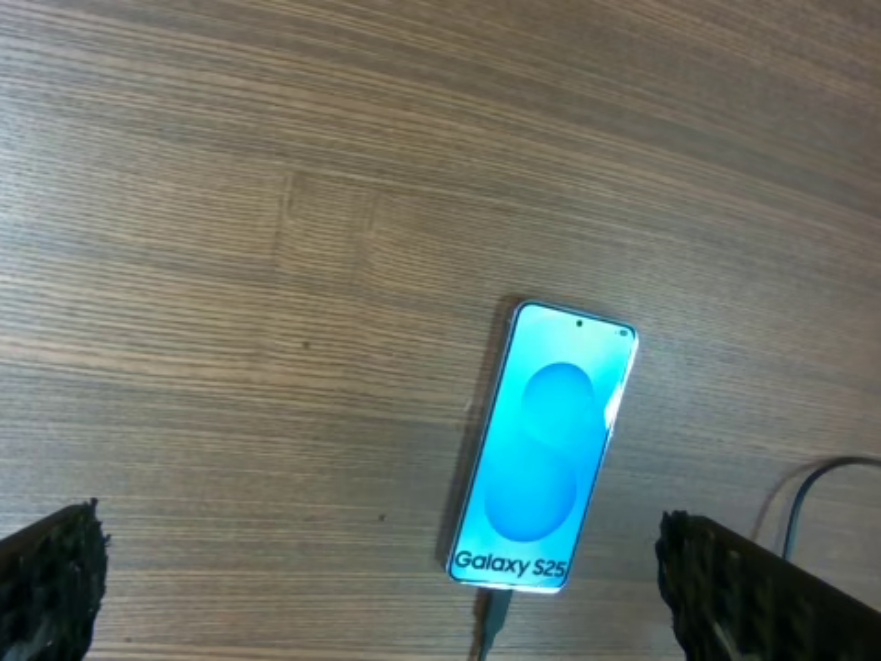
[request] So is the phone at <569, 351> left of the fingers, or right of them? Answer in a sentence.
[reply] Compared with the jaws, the phone at <569, 351> is off to the right.
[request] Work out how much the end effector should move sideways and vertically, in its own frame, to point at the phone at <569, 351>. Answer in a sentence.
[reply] In the gripper's frame, pointing the fingers straight at the phone at <569, 351> calls for a shift of 3.4 in right and 2.6 in down.
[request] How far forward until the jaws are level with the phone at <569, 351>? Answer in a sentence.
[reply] Moving straight along its axis, the tool tip reaches the level of the phone at <569, 351> after 7.5 in.
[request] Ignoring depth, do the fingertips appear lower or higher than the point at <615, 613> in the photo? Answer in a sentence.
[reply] In the photo, the fingertips appear higher than the point at <615, 613>.
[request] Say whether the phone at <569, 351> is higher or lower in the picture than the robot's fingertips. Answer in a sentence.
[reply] In the picture, the phone at <569, 351> appears higher than the robot's fingertips.
